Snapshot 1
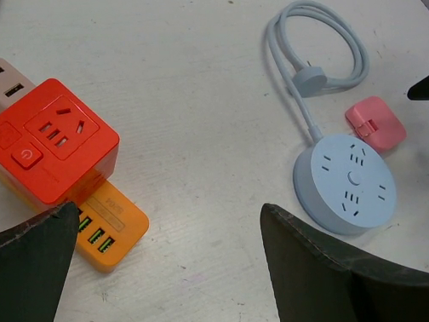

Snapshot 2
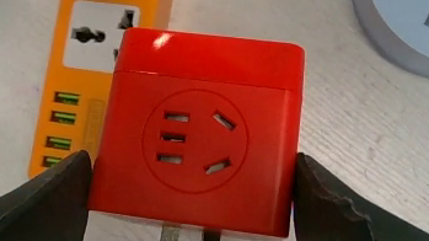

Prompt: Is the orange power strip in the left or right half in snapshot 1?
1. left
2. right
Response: 1

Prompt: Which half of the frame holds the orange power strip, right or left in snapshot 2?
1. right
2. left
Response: 2

